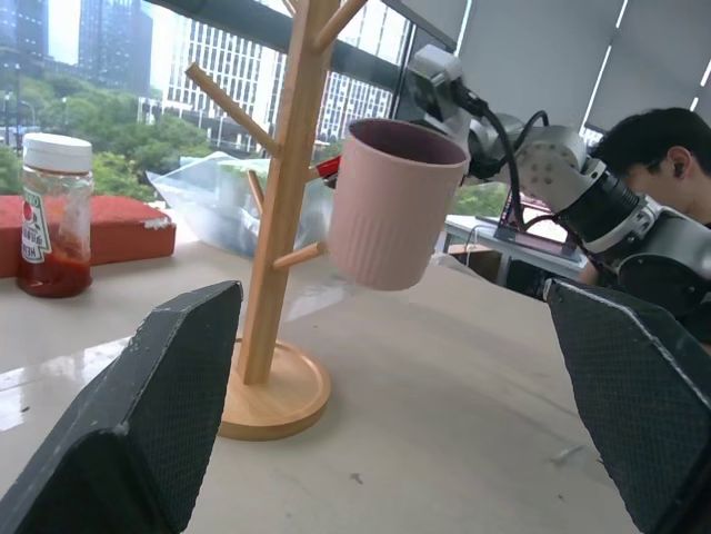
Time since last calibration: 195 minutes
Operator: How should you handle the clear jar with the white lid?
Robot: Grip its sides gently, keep upright
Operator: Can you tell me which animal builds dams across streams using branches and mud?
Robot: Beavers build dams out of branches and mud.
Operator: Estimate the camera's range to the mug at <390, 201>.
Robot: 25.4 cm.
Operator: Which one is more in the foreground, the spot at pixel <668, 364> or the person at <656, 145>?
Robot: The spot at pixel <668, 364>.
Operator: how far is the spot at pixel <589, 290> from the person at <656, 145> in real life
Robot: 91.8 cm.
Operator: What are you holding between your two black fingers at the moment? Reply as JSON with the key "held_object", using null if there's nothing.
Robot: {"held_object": null}
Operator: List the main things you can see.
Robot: Wooden stand, pink cup, jar, clear plastic bin, robot arm, person, table, windows
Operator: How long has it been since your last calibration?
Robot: 195 minutes
